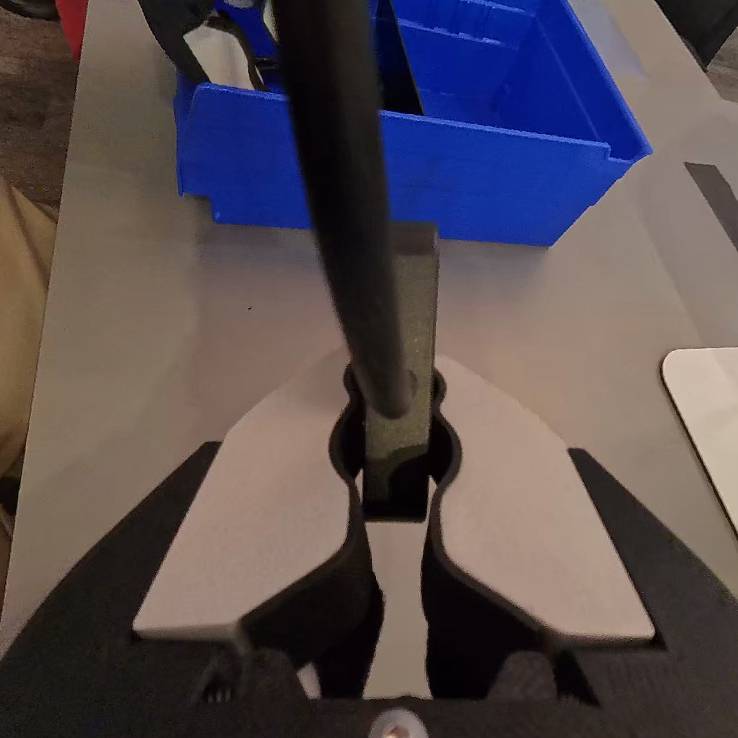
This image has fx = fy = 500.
What's the z-distance of the bin at (445, 179) from the camera? (Unit: mm) Return JSON. Answer: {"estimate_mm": 329}
At what distance from the camera does the table at (188, 316) appear? (Unit: mm) Return JSON. Answer: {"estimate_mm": 307}
how far away is the surface at (403, 246) from the camera in this shot
(Unit: mm) Return JSON. Answer: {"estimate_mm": 104}
How far back from the lens is the surface at (568, 361)? (Unit: mm) Return JSON. Answer: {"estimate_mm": 358}
So how far away from us is the surface at (557, 130) in this picture? (Unit: mm) Return JSON. Answer: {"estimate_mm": 409}
How far away from the viewer does the surface at (471, 182) sit? (Unit: mm) Return JSON. Answer: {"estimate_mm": 335}
What distance separates the surface at (512, 338) from the camera? (Unit: mm) Return JSON. Answer: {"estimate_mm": 357}
